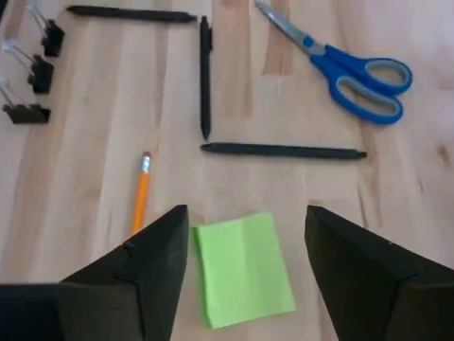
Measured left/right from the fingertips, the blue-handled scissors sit 10.9cm right.
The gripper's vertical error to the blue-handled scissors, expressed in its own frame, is 4.0cm up.
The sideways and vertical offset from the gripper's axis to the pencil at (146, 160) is 7.9cm left and 3.3cm down.
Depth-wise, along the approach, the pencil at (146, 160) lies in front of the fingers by 16.0cm.
